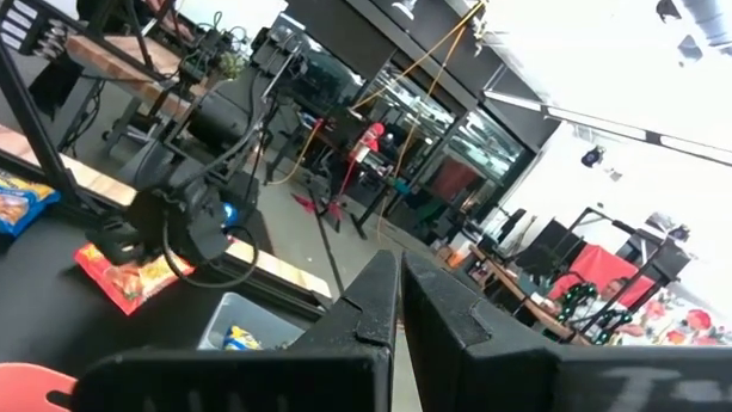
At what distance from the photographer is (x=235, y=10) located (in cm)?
329.3

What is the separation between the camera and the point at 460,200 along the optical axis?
5.13m

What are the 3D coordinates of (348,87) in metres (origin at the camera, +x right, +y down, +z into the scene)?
(-0.192, -1.272, 4.197)

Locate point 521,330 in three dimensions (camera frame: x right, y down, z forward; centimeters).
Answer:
(2.6, 2.1, 6.4)

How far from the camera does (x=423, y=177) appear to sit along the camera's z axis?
489.6 centimetres

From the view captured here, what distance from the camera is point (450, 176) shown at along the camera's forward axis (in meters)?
4.97

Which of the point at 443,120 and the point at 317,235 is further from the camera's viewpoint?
the point at 443,120

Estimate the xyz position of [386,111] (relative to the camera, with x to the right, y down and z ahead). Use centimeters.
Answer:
(23.2, -107.4, 444.2)

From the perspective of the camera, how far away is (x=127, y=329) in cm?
48.6

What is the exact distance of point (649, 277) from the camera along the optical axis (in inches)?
138.84

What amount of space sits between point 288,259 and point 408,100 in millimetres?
2475

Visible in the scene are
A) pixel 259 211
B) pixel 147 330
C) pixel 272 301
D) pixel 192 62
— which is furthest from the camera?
pixel 259 211

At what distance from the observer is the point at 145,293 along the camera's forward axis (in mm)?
527

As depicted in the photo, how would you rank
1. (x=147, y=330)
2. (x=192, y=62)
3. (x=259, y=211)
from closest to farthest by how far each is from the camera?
(x=147, y=330) → (x=192, y=62) → (x=259, y=211)

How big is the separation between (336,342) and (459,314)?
0.02 m

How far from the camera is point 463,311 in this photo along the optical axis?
7.1 cm

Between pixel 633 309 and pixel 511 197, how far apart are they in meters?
1.94

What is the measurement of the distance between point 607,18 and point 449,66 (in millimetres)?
1728

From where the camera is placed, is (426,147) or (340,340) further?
(426,147)

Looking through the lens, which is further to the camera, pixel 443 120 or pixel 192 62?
pixel 443 120

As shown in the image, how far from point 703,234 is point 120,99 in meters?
4.90

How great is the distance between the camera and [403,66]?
4.30 metres

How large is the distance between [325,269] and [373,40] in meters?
2.46
